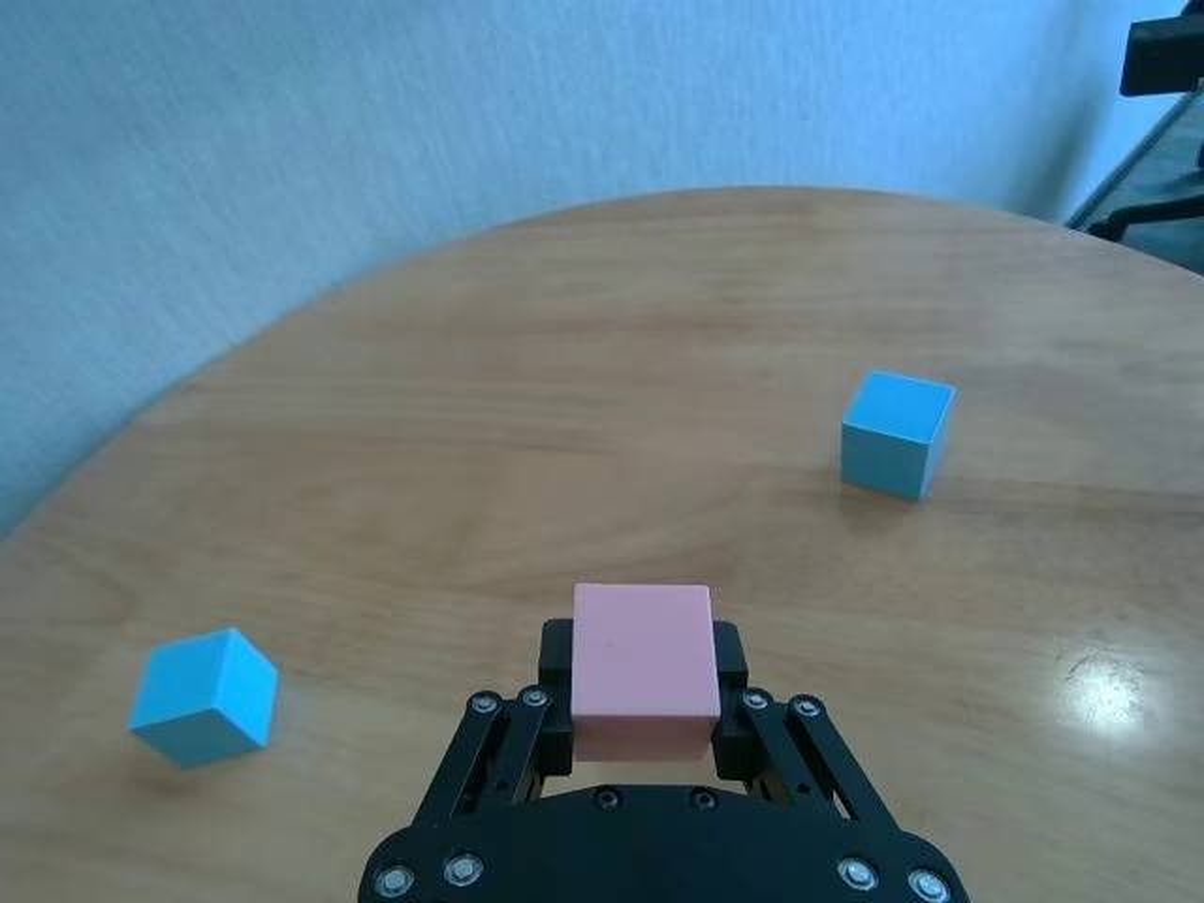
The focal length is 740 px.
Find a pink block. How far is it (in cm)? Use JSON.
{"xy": [646, 681], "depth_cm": 14.6}
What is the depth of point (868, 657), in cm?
22.6
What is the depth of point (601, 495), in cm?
29.8
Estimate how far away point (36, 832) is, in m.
0.24
